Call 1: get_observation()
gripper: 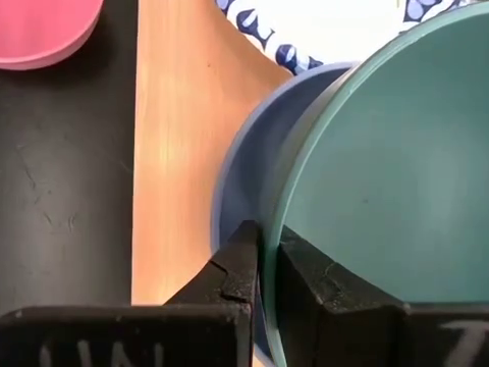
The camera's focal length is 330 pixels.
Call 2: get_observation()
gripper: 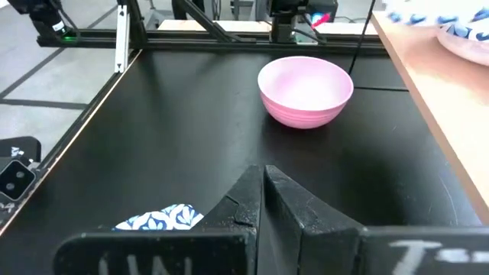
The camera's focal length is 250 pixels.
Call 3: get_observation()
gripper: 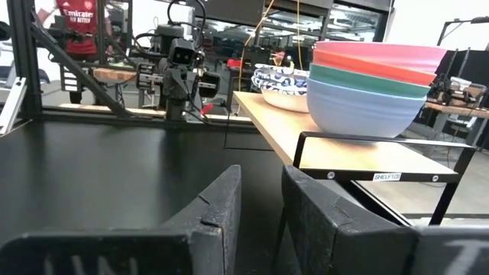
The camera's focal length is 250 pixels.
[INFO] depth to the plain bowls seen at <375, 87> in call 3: 26.4 cm
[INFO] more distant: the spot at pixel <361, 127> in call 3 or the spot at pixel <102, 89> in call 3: The spot at pixel <102, 89> in call 3
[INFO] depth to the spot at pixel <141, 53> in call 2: 63.5 cm
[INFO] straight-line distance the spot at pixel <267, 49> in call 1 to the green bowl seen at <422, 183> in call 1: 9.4 cm
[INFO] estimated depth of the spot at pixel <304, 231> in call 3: 8.1 cm
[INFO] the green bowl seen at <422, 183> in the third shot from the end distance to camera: 13.6 cm
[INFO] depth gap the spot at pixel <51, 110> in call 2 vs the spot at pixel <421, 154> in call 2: 151.8 cm
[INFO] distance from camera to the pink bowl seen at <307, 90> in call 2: 46.4 cm
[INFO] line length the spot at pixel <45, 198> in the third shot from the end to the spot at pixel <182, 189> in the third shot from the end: 18.3 cm
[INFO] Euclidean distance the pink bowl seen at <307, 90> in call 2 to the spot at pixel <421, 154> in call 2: 21.2 cm
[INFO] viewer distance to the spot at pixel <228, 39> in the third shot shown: 485.3 cm
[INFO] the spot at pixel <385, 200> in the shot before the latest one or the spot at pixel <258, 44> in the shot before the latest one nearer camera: The spot at pixel <385, 200> in the shot before the latest one
